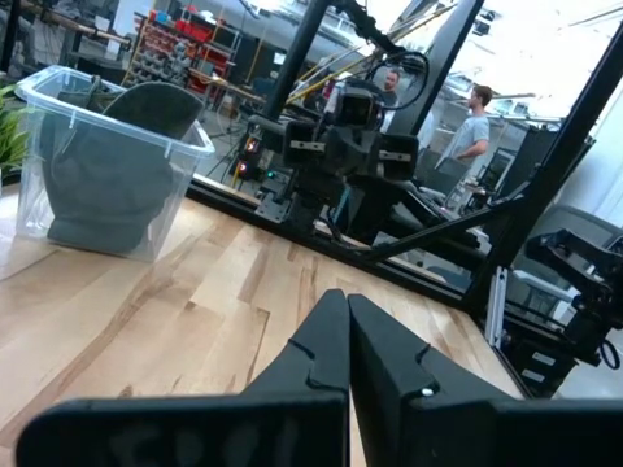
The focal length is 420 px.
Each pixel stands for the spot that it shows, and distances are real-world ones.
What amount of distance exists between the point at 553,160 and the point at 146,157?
65.8 centimetres

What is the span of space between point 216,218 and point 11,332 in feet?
1.37

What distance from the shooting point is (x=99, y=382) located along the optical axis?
0.30 meters

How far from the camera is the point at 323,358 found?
0.07 metres

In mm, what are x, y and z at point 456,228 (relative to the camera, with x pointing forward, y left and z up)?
(750, -259, 8)

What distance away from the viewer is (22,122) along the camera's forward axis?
37.9 centimetres

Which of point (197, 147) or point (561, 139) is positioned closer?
point (197, 147)

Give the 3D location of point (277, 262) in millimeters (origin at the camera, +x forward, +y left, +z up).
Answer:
(646, 52, -45)

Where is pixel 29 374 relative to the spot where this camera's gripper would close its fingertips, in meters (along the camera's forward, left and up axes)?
(0.175, 0.203, -0.076)

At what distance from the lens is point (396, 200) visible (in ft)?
3.54

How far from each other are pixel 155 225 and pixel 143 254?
0.04 meters

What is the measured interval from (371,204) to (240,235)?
19.22 inches

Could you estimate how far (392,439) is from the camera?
0.07 m

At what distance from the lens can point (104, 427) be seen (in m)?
0.04

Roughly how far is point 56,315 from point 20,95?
0.638ft

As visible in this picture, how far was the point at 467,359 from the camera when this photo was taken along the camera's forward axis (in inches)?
24.01

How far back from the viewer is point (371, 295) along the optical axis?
0.68 m

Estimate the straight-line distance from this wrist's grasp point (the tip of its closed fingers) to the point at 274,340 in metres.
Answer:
0.35

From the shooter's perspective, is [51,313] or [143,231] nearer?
[51,313]

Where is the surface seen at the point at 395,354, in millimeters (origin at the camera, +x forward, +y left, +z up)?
(71, -14, -21)

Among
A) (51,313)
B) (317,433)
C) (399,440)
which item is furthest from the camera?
(51,313)

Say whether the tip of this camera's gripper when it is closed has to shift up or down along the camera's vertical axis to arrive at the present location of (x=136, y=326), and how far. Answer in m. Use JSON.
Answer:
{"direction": "down", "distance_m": 0.063}

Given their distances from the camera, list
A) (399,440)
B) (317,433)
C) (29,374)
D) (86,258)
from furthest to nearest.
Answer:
1. (86,258)
2. (29,374)
3. (399,440)
4. (317,433)

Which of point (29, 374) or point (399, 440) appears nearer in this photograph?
point (399, 440)

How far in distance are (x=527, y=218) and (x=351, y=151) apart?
35.3cm

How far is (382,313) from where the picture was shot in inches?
3.59

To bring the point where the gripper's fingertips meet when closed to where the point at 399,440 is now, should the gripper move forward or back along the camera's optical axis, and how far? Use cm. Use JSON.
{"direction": "back", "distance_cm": 4.6}
